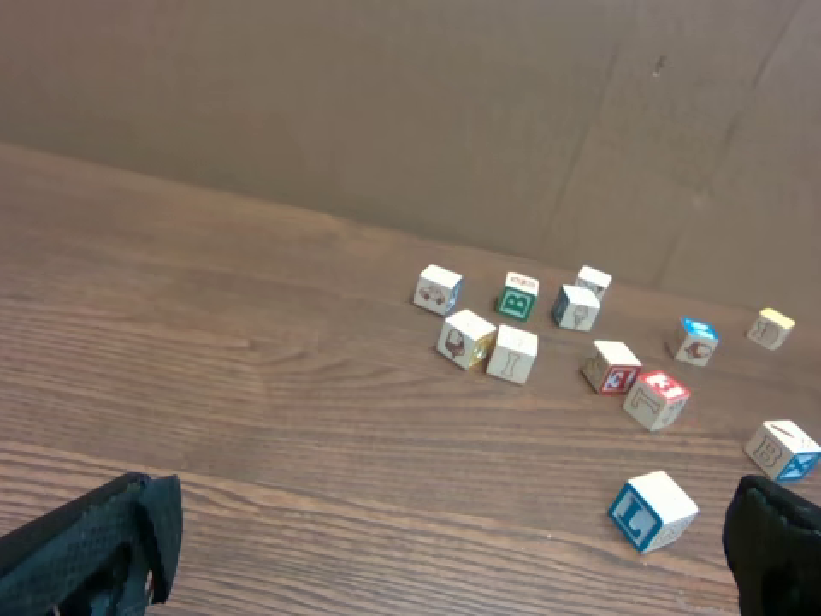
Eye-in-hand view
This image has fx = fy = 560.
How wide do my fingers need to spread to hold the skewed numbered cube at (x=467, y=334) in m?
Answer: 0.037
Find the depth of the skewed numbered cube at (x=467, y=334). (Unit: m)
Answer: 0.412
